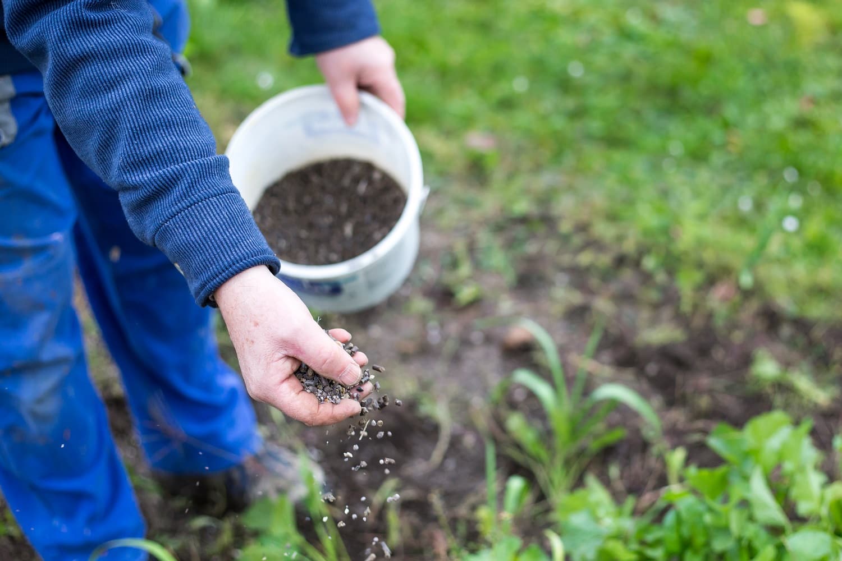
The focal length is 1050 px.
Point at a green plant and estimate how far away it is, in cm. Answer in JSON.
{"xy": [564, 419], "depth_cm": 137.2}
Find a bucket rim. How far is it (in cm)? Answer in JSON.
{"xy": [412, 187], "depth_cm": 121.6}
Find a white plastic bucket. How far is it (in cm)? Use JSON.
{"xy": [325, 139], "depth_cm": 135.0}
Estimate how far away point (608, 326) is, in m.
1.590
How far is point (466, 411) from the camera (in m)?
1.488
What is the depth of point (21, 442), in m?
1.077
